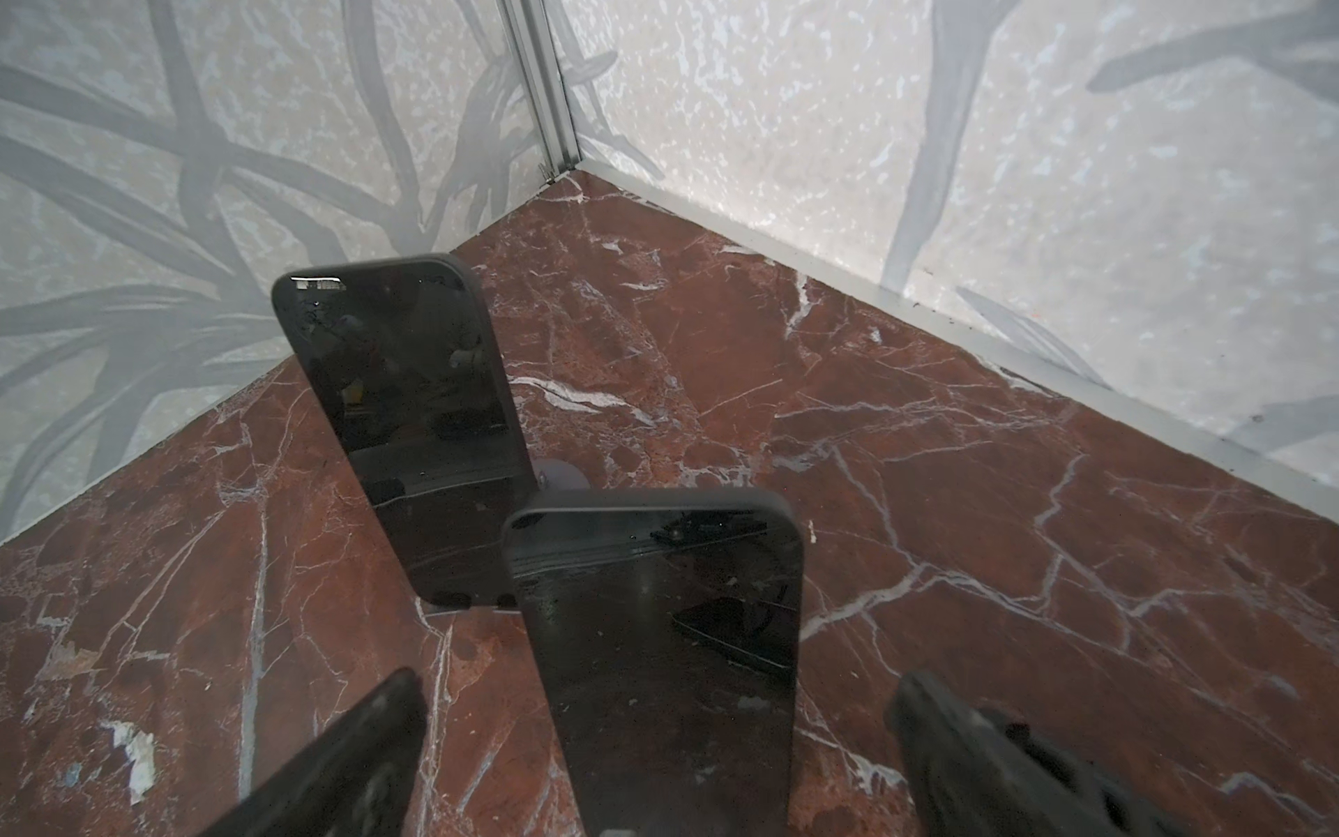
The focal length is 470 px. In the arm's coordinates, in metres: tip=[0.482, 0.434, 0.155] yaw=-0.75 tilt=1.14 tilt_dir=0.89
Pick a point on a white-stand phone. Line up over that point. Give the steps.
White-stand phone: pixel (653, 616)
Going straight down, the gripper lands at: (676, 731)
Error right in the image ~ -0.001 m
Error up in the image ~ 0.019 m
Image right, in the arm's axes = (cos(yaw), sin(yaw)) = (cos(-0.75), sin(-0.75)) = (0.732, -0.682)
Image up, in the arm's axes = (-sin(yaw), cos(yaw)) = (0.682, 0.732)
Move = error right * image right + error up * image up = -0.001 * (0.732, -0.682) + 0.019 * (0.682, 0.732) = (0.012, 0.015) m
New position = tip + move = (0.482, 0.434) + (0.012, 0.015) = (0.494, 0.449) m
Length of the move = sqrt(0.012**2 + 0.015**2) = 0.019 m
Lined up already (within 0.02 m)? 0.019 < 0.02, so yes
